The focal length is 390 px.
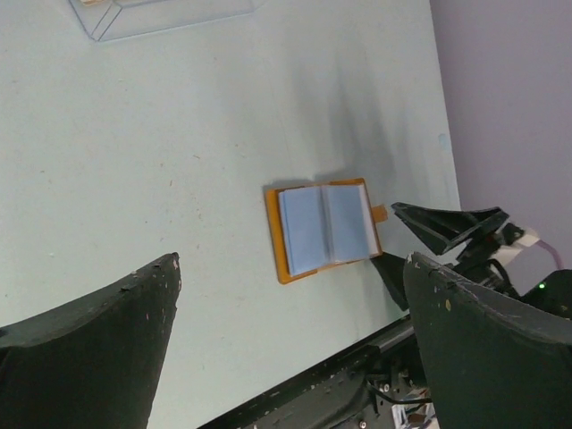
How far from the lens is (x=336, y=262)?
1.543 ft

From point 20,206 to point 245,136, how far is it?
212mm

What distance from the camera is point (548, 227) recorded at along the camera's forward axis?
66.8 cm

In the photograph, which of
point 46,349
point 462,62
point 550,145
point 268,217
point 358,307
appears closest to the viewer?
point 46,349

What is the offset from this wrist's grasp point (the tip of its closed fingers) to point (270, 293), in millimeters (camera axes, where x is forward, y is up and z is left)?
(259, -65, 18)

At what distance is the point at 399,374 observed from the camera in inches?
20.88

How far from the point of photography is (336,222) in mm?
473

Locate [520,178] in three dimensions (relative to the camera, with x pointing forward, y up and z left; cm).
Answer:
(68.9, 6.6, -43.0)

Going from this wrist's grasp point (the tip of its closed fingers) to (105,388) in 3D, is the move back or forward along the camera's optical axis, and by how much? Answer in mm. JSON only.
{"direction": "back", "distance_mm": 58}

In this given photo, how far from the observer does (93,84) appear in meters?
0.310

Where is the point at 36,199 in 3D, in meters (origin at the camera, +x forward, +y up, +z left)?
(0.277, 0.010, 0.178)

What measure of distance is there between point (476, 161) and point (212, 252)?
0.599 metres

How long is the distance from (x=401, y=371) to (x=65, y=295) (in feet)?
1.441

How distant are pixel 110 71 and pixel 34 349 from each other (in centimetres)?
30.8

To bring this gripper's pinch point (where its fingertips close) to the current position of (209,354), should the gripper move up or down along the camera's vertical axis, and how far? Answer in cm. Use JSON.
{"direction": "down", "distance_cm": 11.0}

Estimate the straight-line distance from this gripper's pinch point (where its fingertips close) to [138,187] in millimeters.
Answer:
222

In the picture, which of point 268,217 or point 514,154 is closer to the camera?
point 268,217

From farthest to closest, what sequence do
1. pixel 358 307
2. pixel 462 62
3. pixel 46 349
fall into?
pixel 462 62
pixel 358 307
pixel 46 349

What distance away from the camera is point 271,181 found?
1.395ft

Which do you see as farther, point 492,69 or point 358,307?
point 492,69

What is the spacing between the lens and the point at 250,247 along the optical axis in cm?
39.8

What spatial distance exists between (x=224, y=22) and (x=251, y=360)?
0.349 metres

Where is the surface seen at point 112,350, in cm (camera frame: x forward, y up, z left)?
(9.4, -3.3, 4.2)

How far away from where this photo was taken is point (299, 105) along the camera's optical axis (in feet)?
1.532

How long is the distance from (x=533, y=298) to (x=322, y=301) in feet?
0.716

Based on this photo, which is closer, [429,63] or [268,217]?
[268,217]

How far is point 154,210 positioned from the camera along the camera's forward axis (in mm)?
334
